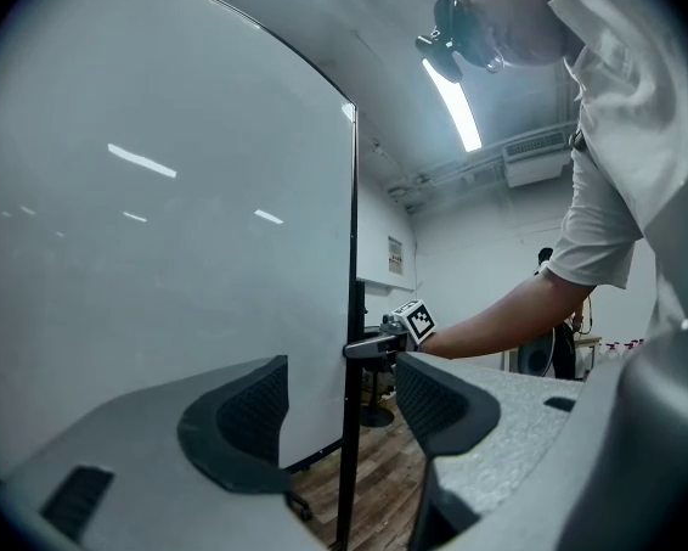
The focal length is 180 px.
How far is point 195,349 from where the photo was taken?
0.156 metres

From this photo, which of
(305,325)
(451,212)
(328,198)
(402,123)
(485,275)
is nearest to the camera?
(305,325)

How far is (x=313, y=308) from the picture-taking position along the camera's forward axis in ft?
0.921

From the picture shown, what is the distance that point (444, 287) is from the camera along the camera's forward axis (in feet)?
9.730

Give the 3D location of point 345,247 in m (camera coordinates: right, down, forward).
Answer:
(0.004, -0.054, 0.353)

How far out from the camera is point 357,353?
1.009 feet

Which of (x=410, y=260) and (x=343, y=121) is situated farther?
(x=410, y=260)

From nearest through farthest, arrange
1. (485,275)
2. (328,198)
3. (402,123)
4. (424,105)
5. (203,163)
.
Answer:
(203,163) < (328,198) < (424,105) < (402,123) < (485,275)

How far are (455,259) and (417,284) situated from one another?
808 mm

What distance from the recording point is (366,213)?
2.525m

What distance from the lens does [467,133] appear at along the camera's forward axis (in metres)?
1.455

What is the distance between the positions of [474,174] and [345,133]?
3.566 m

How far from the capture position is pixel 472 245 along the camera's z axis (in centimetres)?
271.6

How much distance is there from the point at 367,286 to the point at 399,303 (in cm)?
82.5

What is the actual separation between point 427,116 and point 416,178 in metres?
0.894

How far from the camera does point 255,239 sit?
22.4cm

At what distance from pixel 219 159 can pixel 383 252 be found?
2.644 metres

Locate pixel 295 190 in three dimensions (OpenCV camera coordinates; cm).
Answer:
(-7.7, -13.6, 27.2)

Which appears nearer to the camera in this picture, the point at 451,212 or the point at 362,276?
the point at 362,276

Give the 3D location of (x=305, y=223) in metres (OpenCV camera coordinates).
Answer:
(-0.061, -0.084, 0.283)

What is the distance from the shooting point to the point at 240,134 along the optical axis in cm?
19.8

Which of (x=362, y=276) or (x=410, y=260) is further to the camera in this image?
(x=410, y=260)

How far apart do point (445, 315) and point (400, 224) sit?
1796 millimetres
